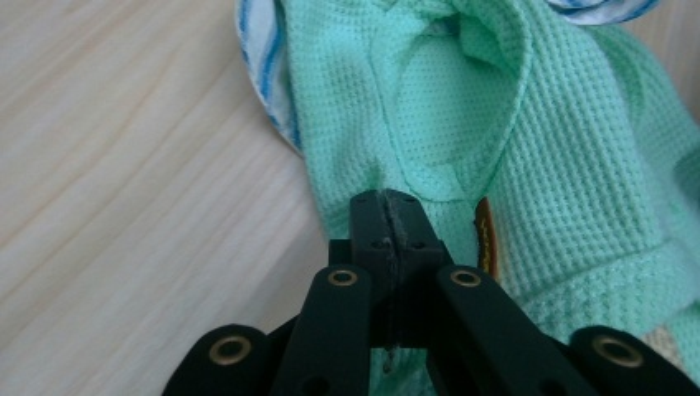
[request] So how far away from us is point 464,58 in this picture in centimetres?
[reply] around 12.7 centimetres
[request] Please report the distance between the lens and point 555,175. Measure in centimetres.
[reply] around 11.4 centimetres
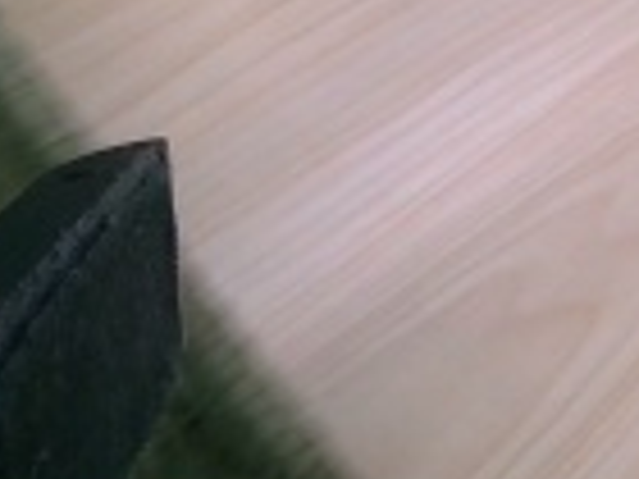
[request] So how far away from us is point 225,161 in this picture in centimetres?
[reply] around 28.8 centimetres
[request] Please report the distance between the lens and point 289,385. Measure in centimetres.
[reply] around 26.2 centimetres
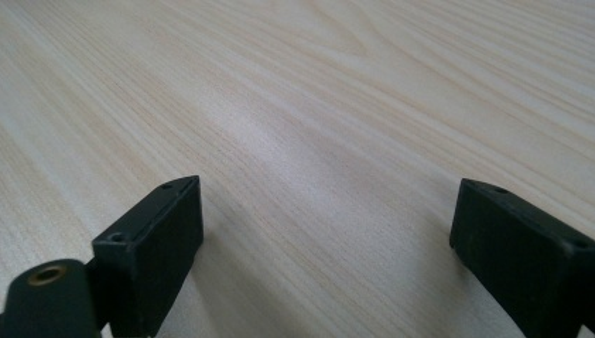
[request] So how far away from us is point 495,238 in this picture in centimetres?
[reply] around 7.2 centimetres
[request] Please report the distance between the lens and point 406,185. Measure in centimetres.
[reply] around 11.3 centimetres
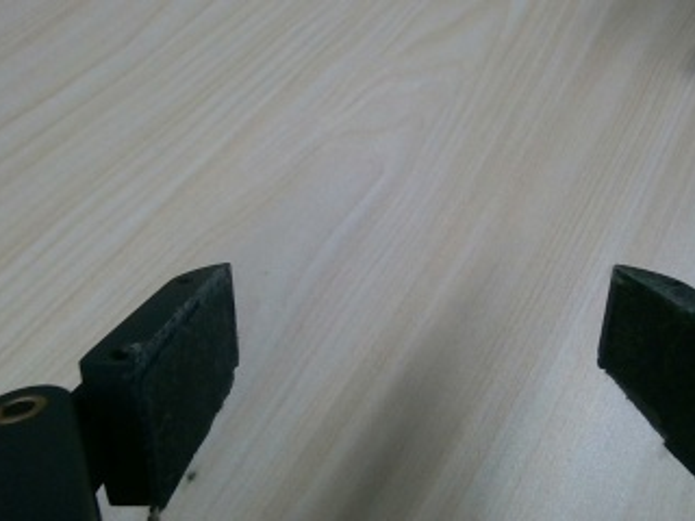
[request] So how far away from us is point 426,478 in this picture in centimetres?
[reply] around 13.7 centimetres
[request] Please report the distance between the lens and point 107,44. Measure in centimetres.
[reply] around 22.1 centimetres
